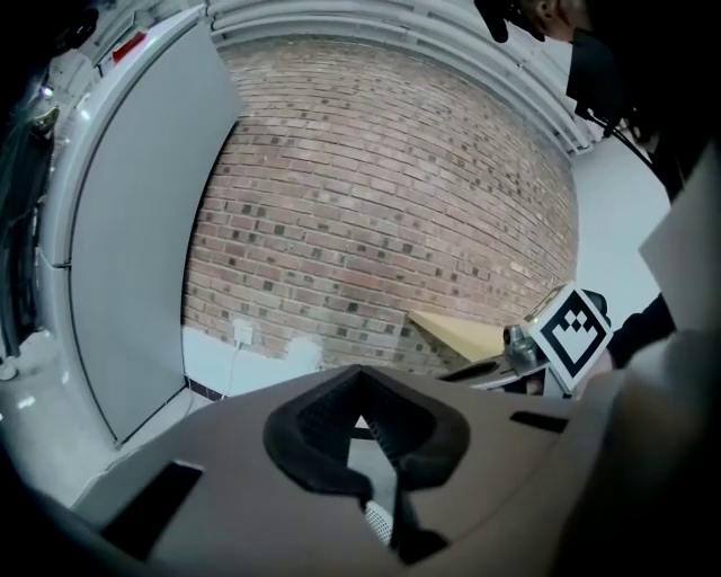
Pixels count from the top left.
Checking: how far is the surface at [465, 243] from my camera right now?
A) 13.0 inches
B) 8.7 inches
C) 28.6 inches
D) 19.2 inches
C
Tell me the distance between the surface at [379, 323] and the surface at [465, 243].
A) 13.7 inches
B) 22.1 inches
B
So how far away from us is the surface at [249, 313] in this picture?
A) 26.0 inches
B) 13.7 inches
A
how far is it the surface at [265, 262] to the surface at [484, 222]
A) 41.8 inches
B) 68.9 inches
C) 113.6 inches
A
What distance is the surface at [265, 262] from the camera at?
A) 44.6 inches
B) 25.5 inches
B
